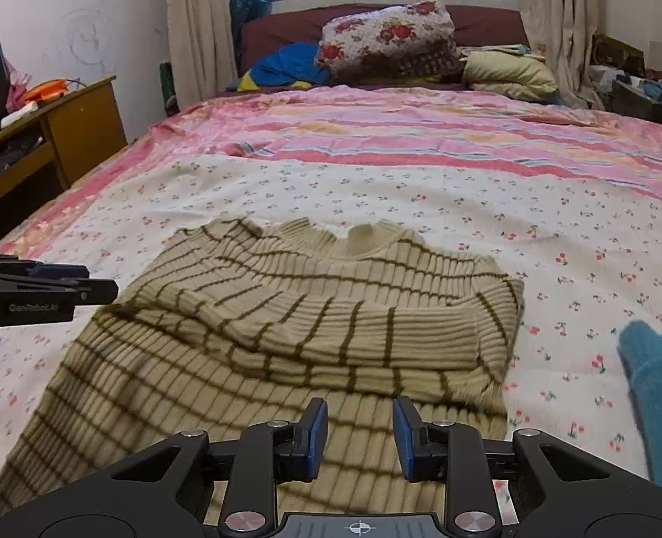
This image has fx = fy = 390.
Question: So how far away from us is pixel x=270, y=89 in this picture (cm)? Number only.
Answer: 166.7

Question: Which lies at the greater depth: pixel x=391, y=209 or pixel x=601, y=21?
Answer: pixel x=601, y=21

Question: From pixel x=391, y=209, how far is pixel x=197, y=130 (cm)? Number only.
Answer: 69.5

